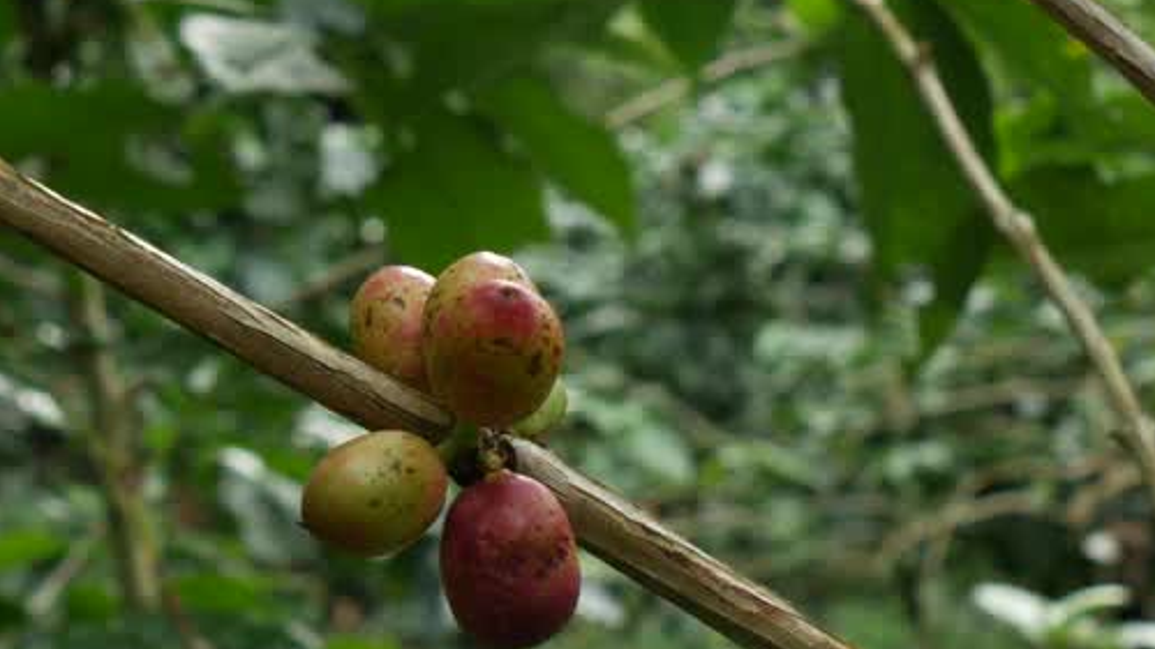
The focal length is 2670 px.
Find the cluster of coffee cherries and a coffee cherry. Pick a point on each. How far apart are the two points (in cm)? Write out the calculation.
Cluster of coffee cherries: at (490, 405), depth ≈ 21.2 cm
Coffee cherry: at (511, 562), depth ≈ 21.0 cm
Difference across the image ≈ 1.2 cm
Depth difference = 21.2 − 21.0 = 0.2 cm
Distance = √(difference across the image² + depth difference²) = √(1.2² + 0.2²) = 1.2 cm
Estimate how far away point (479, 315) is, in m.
0.21
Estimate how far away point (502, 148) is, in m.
0.55
